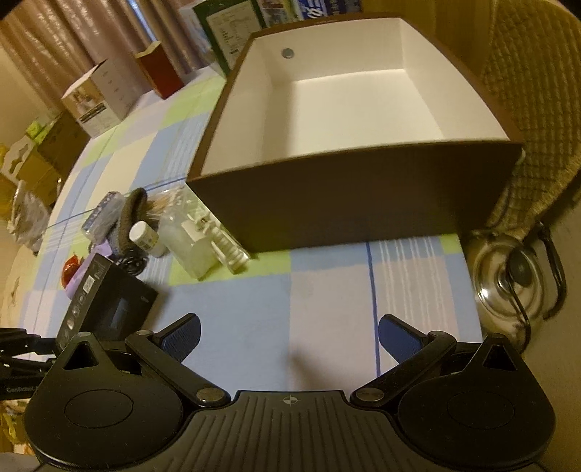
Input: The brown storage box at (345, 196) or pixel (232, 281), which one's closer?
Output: the brown storage box at (345, 196)
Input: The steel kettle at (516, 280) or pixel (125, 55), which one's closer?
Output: the steel kettle at (516, 280)
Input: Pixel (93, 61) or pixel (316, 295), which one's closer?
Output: pixel (316, 295)
